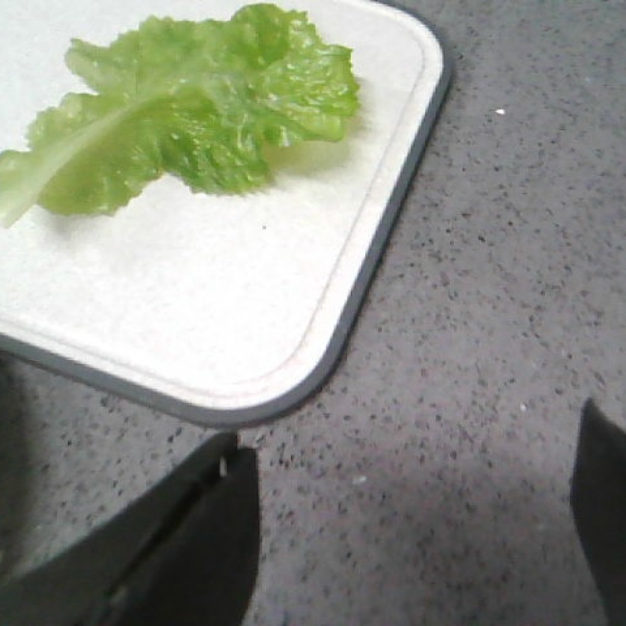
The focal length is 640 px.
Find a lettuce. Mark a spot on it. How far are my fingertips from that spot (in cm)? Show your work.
Where the fingertips would meet: pixel (416, 474), depth ≈ 11.7 cm
Lettuce: pixel (191, 101), depth ≈ 28.0 cm
Forward = object depth - fingertip depth = 28.0 - 11.7 = 16.3 cm
Right of the fingertips ≈ -9.4 cm
Down from the fingertips ≈ -11.7 cm
Total distance = √(forward² + right² + down²) = √(16.3² + (-9.4)² + (-11.7)²) = 22.2 cm
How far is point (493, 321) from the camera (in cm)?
27.9
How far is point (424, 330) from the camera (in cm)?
27.3
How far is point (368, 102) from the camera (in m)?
0.32
